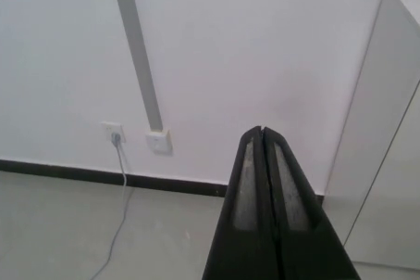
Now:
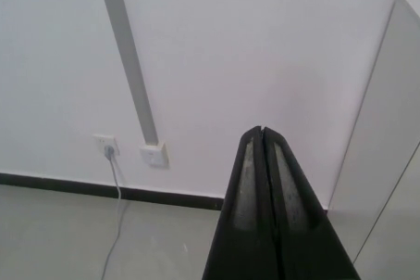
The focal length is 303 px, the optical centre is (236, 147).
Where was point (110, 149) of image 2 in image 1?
[117, 136]
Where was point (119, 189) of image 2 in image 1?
[125, 176]
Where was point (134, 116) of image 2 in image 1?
[140, 103]
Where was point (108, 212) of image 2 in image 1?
[114, 199]
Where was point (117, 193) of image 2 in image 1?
[123, 180]
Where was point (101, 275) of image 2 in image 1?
[107, 257]
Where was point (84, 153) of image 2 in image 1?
[91, 140]
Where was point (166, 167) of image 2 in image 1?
[170, 153]
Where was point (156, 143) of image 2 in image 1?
[161, 129]
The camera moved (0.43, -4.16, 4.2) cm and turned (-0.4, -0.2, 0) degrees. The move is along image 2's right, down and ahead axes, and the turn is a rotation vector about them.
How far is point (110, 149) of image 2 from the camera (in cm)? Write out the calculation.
Same point in image 1: (117, 136)
Lens distortion: small
With the camera's turn undone = (117, 136) rotated by (0.4, 0.2, 0) degrees = (118, 134)
Parallax in y = 134 - 149 = -15 px
Pixels from centre = 134 - 147 = -13 px
Depth = (focal length * move down - pixels from centre * move ahead) / parallax = (303 * (-4.16) - (-13) * 4.2) / (-15) = (-1260.48 - (-54.6)) / (-15) = -1205.88 / (-15) = 80.4 cm
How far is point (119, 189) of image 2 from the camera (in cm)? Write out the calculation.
Same point in image 1: (125, 176)
Lens distortion: small
With the camera's turn undone = (125, 176) rotated by (0.4, 0.2, 0) degrees = (126, 174)
Parallax in y = 174 - 189 = -15 px
Pixels from centre = 174 - 147 = 27 px
Depth = (focal length * move down - pixels from centre * move ahead) / parallax = (303 * (-4.16) - 27 * 4.2) / (-15) = (-1260.48 - 113.4) / (-15) = -1373.88 / (-15) = 91.6 cm
